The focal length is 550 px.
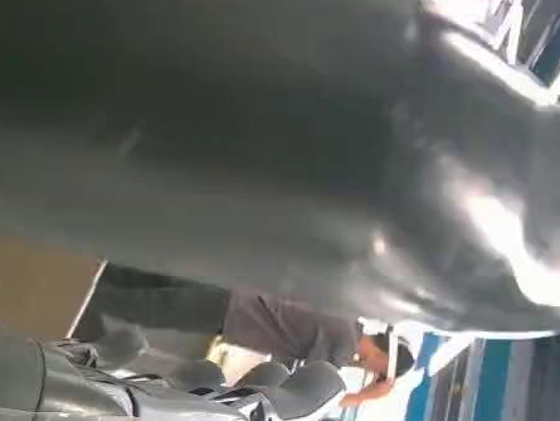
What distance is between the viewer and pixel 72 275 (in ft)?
1.57

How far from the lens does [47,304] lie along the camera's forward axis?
1.537 ft

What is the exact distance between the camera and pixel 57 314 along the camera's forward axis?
1.506ft

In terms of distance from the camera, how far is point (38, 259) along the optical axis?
0.50 meters
